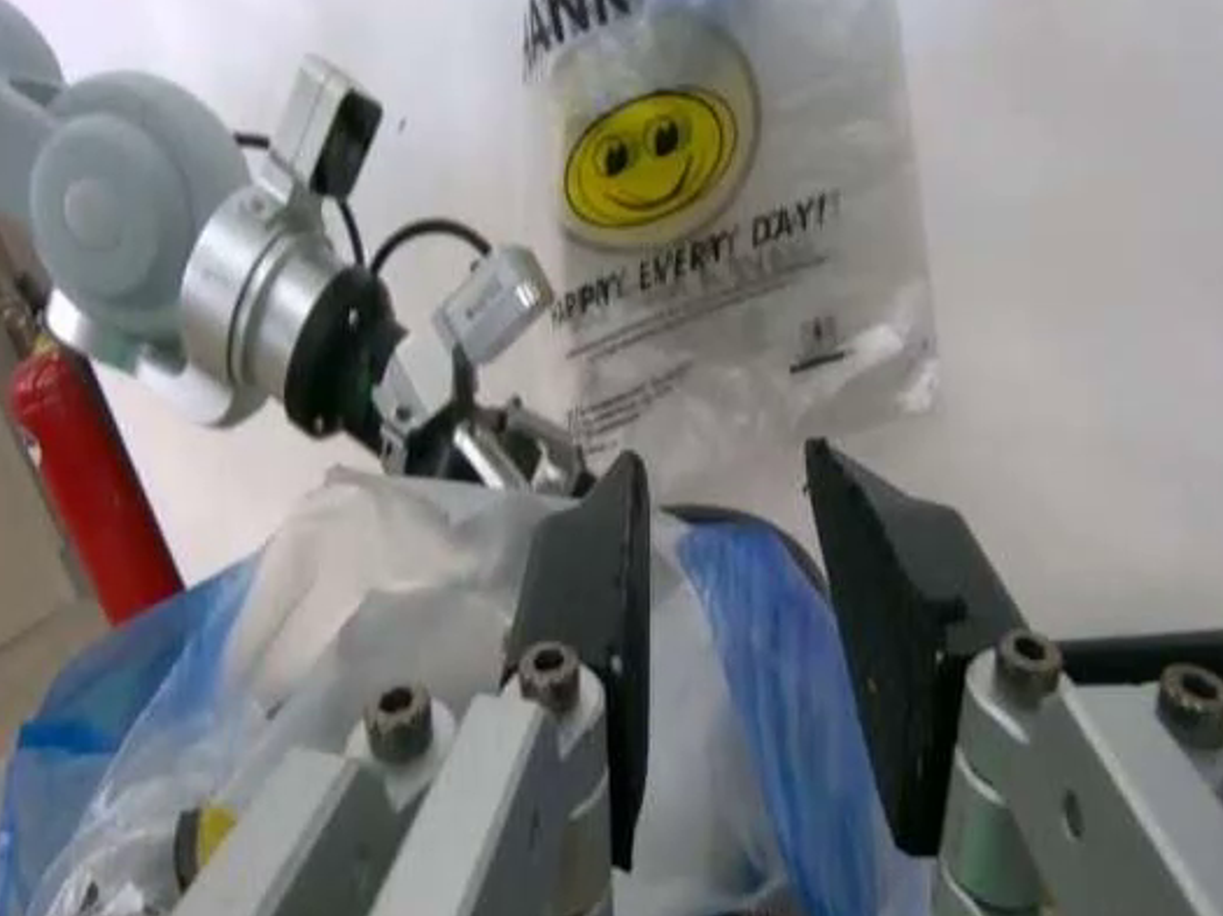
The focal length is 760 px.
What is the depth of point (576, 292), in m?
0.532
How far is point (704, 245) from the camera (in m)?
0.514
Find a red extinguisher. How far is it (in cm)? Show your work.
Position in the image: (87, 478)
Endpoints: (35, 464), (116, 429)
Apparent size = √((116 - 35)² + (464 - 429)²) = 88 px
Real size ≈ 11.1 cm
Distance = focal length · real size / apparent size = 760 · 11.1 / 88 = 95.9 cm
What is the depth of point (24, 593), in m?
2.015
